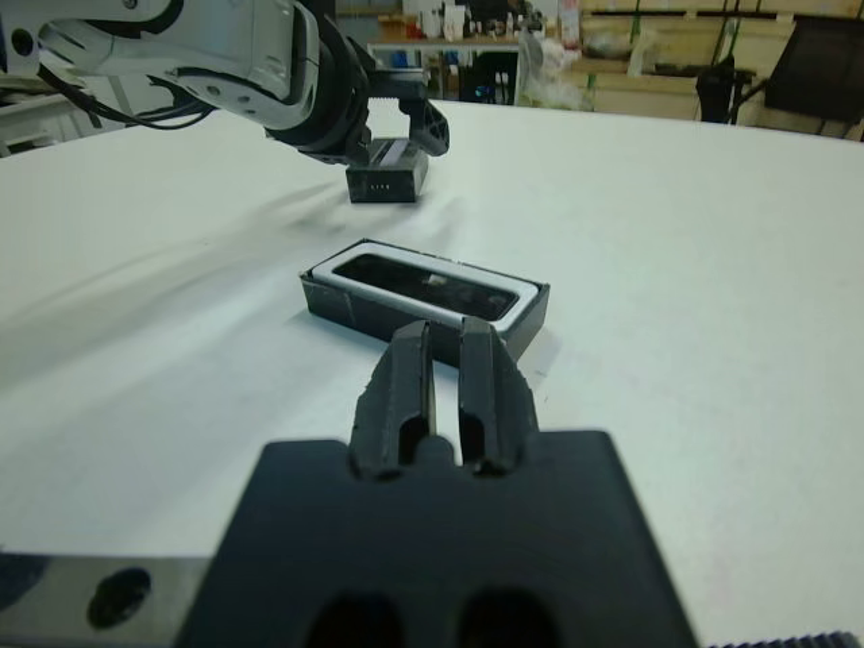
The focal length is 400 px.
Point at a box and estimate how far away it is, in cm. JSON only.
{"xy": [527, 311], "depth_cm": 16.4}
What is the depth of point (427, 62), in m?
3.663
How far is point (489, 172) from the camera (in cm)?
38.2
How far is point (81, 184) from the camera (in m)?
0.389
